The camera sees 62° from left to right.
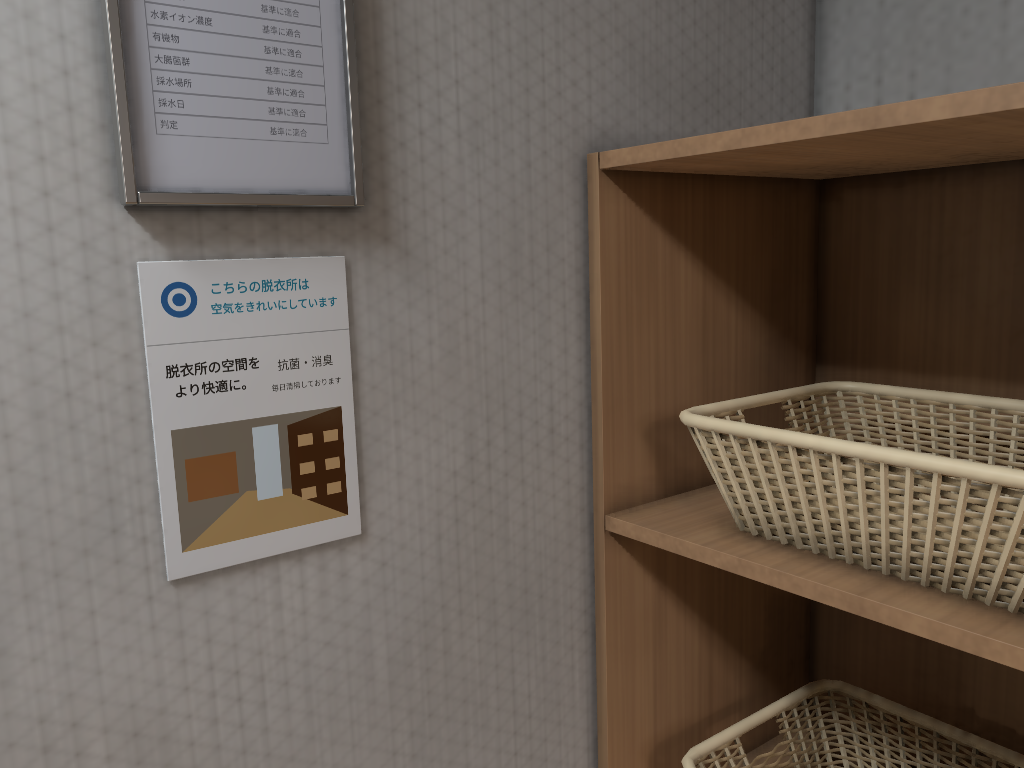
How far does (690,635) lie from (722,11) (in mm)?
868

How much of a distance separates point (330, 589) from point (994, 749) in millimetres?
865

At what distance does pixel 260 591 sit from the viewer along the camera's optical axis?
842 mm

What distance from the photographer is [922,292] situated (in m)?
1.192

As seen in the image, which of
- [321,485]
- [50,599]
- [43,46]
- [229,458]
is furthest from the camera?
[321,485]

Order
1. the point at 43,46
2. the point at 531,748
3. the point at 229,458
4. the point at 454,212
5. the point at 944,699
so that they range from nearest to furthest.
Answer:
the point at 43,46 → the point at 229,458 → the point at 454,212 → the point at 531,748 → the point at 944,699

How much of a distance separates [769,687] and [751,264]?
66.7 cm

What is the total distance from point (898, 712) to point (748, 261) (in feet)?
2.172

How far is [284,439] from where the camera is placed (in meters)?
0.838

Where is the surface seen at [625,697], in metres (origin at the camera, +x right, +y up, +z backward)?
(0.153, -0.421, -1.148)

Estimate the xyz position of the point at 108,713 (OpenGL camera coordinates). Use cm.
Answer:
(-36.2, -29.6, -76.6)

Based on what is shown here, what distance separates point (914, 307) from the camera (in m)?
1.203

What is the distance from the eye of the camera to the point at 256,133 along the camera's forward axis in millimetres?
784

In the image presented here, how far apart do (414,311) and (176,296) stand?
9.78 inches

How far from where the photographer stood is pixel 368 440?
898 mm

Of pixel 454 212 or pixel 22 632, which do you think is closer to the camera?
pixel 22 632

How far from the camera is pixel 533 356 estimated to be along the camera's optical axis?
102.2cm

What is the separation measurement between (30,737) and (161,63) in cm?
58.6

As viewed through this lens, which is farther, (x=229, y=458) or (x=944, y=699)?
(x=944, y=699)

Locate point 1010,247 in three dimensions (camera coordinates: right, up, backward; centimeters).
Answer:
(63.9, 17.5, -109.4)

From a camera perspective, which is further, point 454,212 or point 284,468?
point 454,212

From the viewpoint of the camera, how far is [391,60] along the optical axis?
0.871 metres

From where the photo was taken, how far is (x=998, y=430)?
1.028 meters
